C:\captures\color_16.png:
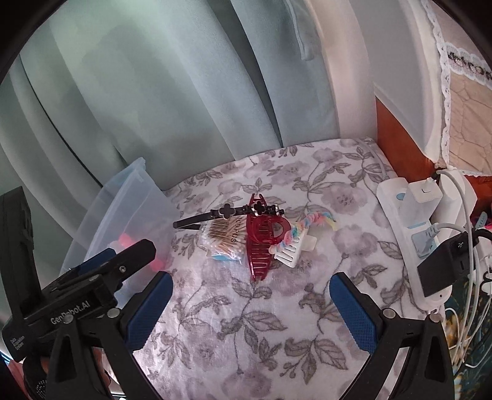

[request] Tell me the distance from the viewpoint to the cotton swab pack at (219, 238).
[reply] 25.7 centimetres.
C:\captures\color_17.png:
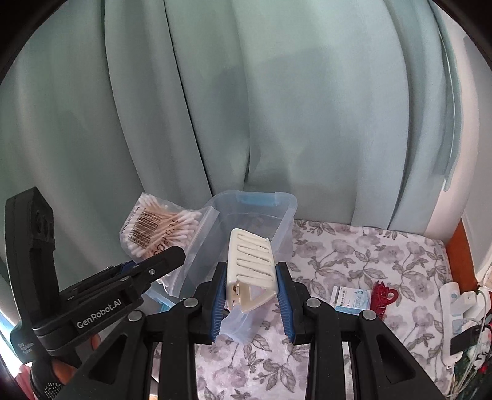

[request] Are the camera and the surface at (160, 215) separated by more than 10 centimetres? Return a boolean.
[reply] True
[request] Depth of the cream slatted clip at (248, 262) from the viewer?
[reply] 11.6 centimetres.
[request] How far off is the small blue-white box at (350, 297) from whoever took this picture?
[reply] 30.8 centimetres.
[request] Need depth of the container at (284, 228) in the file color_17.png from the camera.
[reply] 31.6 centimetres.
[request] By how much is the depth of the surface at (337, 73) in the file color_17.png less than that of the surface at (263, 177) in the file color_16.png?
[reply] 14.7 centimetres.
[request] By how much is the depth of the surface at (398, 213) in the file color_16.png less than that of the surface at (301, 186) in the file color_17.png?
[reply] 25.4 centimetres.
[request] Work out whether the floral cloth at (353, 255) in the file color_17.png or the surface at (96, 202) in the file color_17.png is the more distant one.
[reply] The floral cloth at (353, 255) in the file color_17.png.
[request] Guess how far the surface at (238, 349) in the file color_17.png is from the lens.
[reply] 30.5 centimetres.
